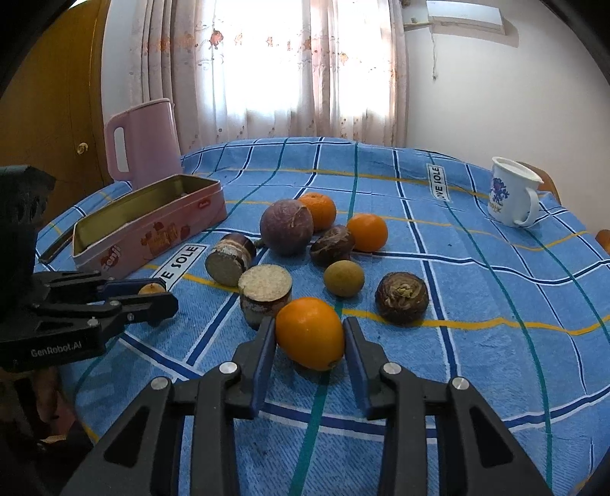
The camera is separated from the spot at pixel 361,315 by 0.152 meters.
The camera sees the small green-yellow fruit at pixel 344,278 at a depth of 0.159 meters.
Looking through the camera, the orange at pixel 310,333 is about 0.103 meters away.
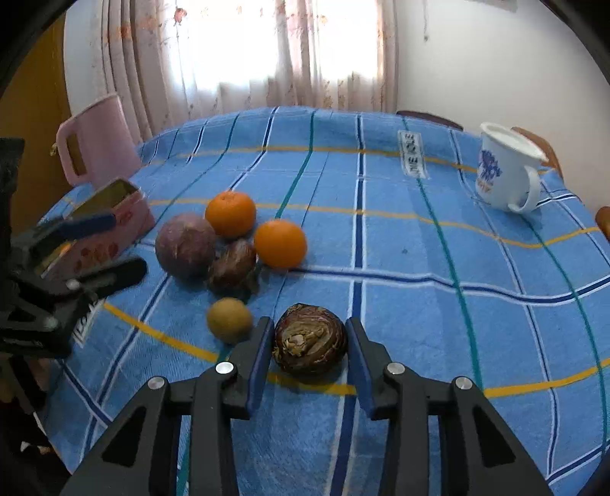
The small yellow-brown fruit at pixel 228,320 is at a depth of 0.120 meters.
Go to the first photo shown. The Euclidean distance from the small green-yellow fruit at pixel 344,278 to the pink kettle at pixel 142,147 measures 0.522 meters.
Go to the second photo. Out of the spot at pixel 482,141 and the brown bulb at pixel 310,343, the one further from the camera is the spot at pixel 482,141.
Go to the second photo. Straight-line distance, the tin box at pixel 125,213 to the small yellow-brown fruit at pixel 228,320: 0.188 meters.
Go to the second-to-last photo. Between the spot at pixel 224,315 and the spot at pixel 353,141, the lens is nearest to the spot at pixel 224,315.
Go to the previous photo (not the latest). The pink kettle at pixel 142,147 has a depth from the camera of 0.378 meters.
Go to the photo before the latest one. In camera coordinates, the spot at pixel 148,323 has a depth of 0.143 meters.
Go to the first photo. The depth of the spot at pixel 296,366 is 0.123 meters.
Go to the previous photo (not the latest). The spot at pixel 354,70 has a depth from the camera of 1.351 meters.
